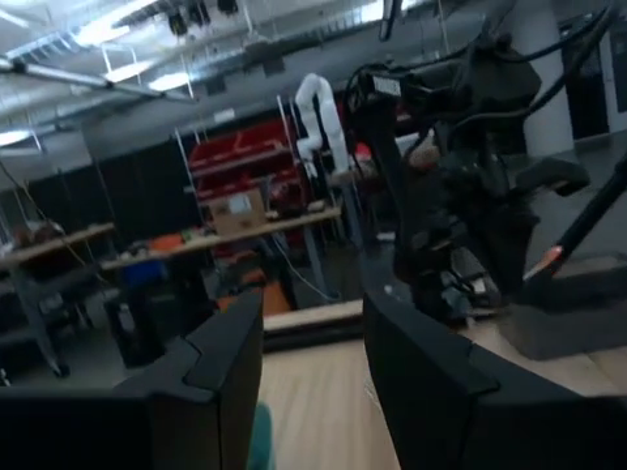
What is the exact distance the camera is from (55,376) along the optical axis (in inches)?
123.57

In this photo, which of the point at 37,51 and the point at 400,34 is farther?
the point at 400,34

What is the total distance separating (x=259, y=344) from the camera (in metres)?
0.09

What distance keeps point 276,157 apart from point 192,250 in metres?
1.35

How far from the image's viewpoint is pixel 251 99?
4773 mm

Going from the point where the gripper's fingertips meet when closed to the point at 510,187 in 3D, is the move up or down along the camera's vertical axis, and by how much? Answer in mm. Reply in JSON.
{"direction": "up", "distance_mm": 65}

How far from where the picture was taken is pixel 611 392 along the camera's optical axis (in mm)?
482

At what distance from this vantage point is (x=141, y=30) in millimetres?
4213

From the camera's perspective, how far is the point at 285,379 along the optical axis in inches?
26.32

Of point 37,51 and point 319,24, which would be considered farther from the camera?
point 319,24

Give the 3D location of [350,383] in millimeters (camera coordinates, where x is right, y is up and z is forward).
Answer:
(53, -215, 615)

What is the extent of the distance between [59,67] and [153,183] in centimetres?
143.4

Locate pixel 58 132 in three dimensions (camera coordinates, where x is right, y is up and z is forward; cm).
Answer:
(-290.0, 116.6, 457.7)

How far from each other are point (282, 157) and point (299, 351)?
3255mm

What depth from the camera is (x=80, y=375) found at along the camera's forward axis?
3.06 metres

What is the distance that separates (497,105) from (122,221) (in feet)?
15.41

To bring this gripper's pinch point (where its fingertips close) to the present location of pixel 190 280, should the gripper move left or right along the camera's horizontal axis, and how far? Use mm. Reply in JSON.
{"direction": "left", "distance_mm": 936}

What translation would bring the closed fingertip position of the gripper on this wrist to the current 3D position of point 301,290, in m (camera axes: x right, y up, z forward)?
(-0.107, -0.418, 3.230)

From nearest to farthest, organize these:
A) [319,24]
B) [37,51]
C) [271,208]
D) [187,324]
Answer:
[187,324] → [271,208] → [37,51] → [319,24]

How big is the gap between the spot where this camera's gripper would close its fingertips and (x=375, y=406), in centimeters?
48.8

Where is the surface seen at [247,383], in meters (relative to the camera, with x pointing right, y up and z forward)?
(-0.013, -0.028, 0.080)

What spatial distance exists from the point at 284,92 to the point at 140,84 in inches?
64.26

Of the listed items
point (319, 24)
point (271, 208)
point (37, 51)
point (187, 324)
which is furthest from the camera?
point (319, 24)

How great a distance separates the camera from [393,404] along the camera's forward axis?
0.09 m

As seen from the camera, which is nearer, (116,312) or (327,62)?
(116,312)

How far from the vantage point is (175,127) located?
4745 mm

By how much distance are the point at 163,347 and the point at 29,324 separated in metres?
1.19
